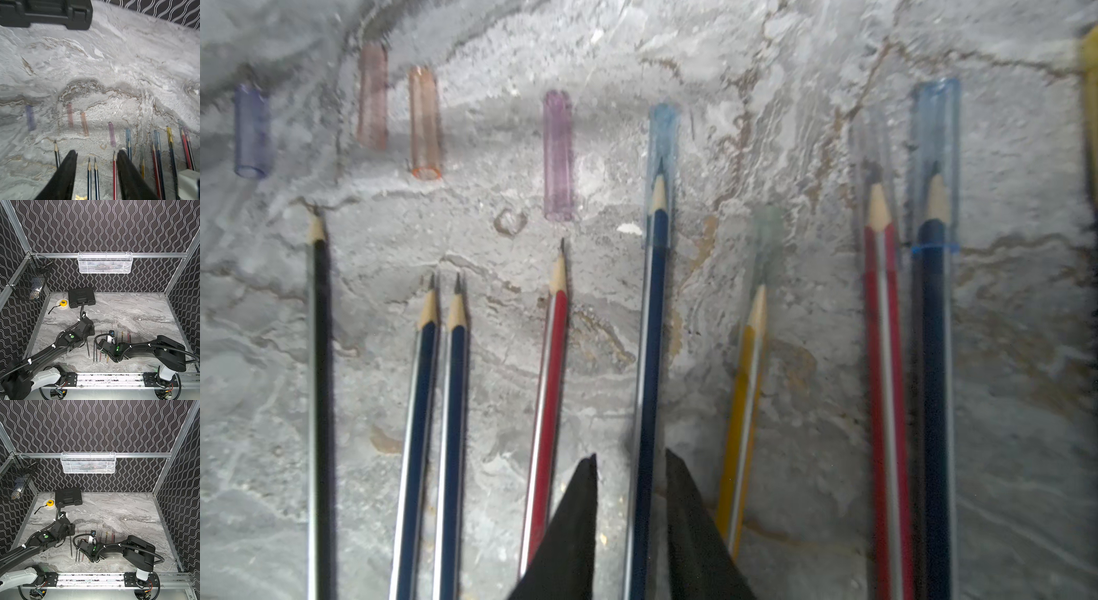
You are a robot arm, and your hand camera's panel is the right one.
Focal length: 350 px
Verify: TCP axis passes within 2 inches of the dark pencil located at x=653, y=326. yes
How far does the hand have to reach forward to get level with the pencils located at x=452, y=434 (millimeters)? 27 millimeters
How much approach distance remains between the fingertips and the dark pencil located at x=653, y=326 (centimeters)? 3.2 centimeters
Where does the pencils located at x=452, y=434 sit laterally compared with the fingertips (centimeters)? left: 6.7 centimeters
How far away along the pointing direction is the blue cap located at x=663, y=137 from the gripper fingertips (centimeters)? 7.2 centimeters
